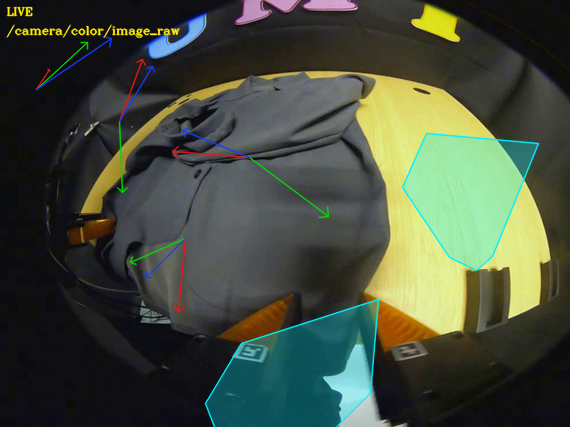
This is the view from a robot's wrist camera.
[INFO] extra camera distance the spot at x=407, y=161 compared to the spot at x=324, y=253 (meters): 0.044
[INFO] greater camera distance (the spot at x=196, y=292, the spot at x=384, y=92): spot at x=384, y=92
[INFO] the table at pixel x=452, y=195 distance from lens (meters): 0.156
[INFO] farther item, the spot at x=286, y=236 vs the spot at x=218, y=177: spot at x=218, y=177
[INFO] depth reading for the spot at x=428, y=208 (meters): 0.156
